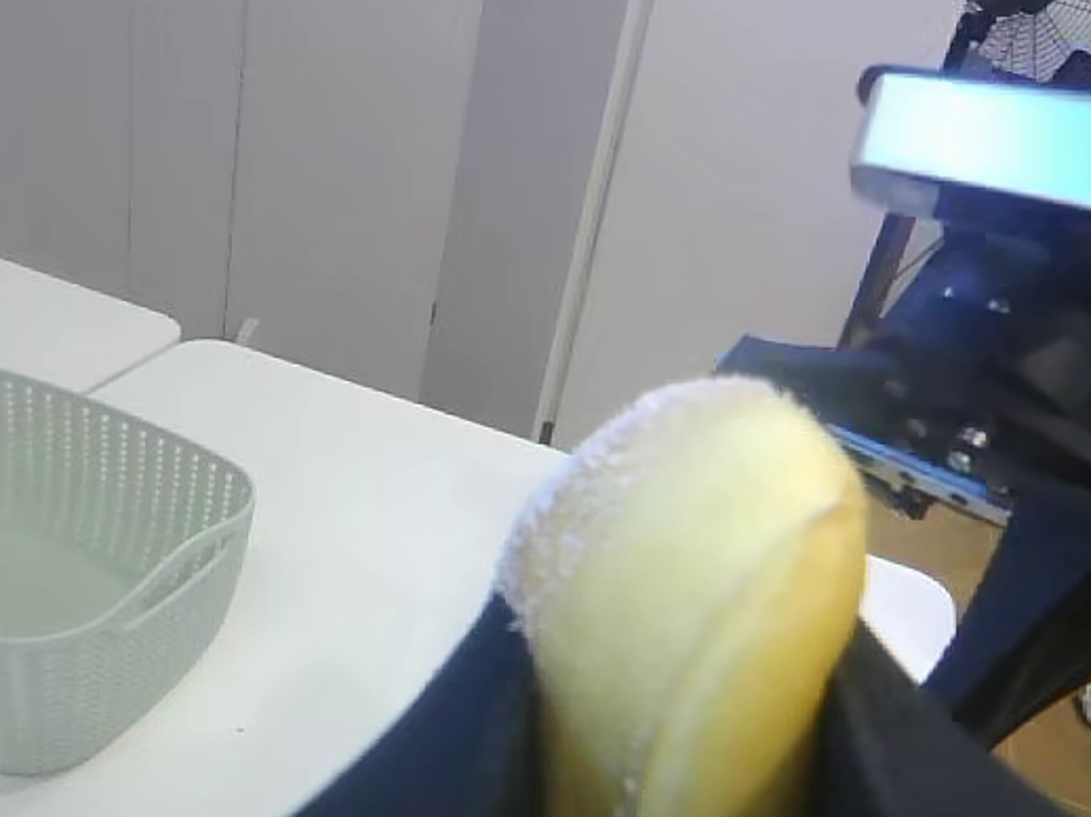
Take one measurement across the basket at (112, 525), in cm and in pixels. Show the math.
Physical size ~ 16.4 cm
Edges: (113, 409), (113, 738)
Size in the image = 738 - 409 = 329 px
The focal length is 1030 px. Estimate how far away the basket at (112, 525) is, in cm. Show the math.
Depth = focal length * physical size / size in the image = 1030 * 16.4 / 329 = 51.3 cm
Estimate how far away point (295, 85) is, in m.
1.638
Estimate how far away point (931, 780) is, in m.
0.078
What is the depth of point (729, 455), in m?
0.094
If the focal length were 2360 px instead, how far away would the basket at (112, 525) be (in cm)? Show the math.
Depth = focal length * physical size / size in the image = 2360 * 16.4 / 329 = 117.6 cm
